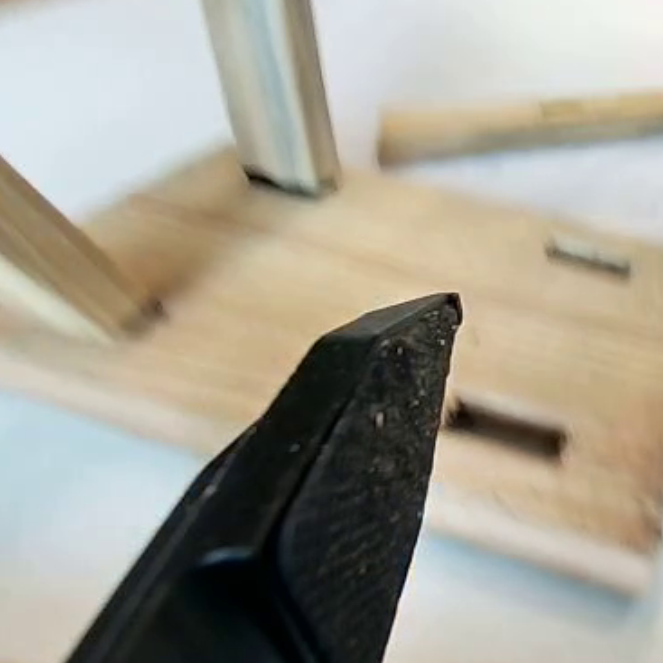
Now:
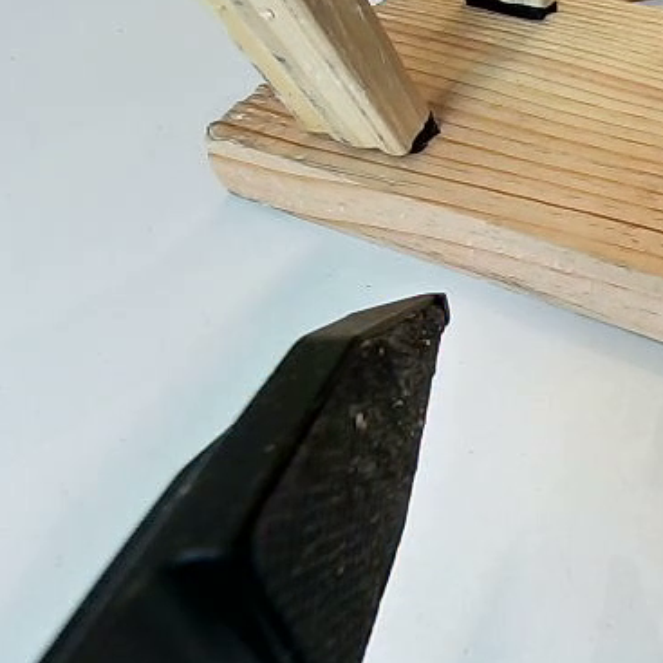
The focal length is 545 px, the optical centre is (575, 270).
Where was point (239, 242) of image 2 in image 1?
out of view
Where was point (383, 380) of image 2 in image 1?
on the gripper
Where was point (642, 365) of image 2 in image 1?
hidden
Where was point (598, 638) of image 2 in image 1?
out of view
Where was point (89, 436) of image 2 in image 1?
out of view
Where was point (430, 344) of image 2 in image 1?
on the gripper
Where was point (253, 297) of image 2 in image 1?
out of view
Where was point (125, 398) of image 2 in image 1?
out of view
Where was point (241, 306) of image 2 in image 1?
out of view
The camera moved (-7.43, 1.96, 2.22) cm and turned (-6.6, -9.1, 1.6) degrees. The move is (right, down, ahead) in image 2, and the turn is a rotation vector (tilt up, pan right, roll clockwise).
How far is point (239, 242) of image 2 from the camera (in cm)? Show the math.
In image 1: out of view, so can't triangulate
Depth by eye ≈ 18.4 cm
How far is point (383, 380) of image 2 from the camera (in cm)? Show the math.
In image 1: it moves with the camera, so can't triangulate
Depth by eye ≈ 7.5 cm
